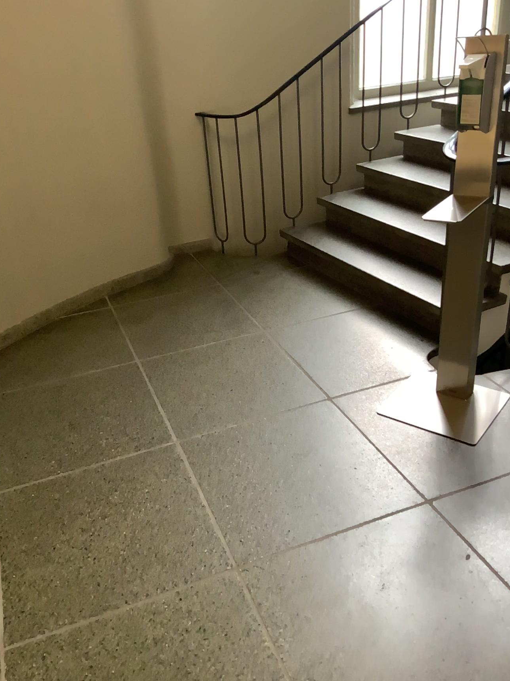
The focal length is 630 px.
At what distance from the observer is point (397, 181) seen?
4.04 metres

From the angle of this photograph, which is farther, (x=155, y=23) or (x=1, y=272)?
(x=155, y=23)

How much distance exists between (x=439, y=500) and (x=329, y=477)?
1.23ft

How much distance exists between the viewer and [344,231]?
4214 mm

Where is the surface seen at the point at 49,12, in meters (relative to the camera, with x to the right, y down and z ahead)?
(-1.03, -1.63, 3.11)

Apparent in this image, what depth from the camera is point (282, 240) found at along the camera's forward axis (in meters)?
4.48

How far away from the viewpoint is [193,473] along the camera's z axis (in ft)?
7.51

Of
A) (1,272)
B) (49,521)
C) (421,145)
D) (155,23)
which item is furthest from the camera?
(421,145)

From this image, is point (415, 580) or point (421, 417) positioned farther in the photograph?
point (421, 417)

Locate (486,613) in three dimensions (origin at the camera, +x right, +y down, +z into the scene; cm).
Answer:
(62, 73, 169)

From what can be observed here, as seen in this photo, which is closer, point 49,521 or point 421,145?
point 49,521

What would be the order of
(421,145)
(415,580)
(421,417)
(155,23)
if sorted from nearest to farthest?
(415,580), (421,417), (155,23), (421,145)

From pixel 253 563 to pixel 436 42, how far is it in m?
3.71

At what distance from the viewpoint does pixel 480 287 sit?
255cm

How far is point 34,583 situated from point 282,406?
1182 millimetres

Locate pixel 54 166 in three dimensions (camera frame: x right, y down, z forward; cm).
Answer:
(-107, -93, 335)

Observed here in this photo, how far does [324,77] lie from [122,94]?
1.45m

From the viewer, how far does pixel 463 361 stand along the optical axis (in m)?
2.59

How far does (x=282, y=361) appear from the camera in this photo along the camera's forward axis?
9.75 feet

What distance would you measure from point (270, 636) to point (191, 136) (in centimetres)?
328

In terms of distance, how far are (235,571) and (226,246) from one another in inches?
116

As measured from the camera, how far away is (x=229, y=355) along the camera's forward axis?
10.0ft

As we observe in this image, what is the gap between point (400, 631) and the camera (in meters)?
1.66
